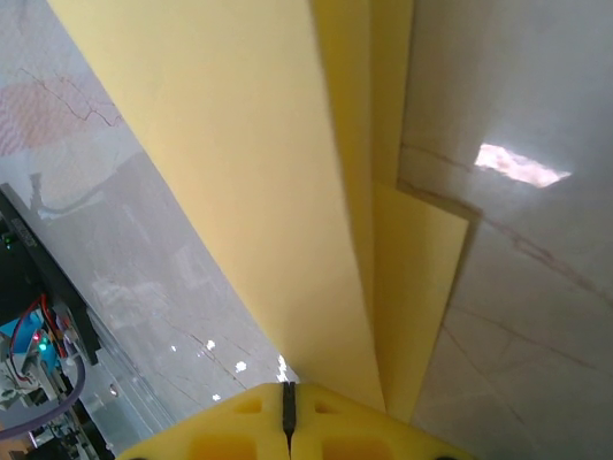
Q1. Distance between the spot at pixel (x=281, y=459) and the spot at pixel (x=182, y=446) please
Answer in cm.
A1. About 1.5 cm.

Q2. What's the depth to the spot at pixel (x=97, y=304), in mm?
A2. About 250 mm.

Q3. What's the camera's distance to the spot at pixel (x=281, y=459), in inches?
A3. About 2.4 in.

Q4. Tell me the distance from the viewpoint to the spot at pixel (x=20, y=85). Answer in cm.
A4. About 17.1 cm.

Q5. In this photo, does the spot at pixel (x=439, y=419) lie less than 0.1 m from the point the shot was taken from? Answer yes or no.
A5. Yes.

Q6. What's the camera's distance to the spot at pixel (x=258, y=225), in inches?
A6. About 2.6 in.

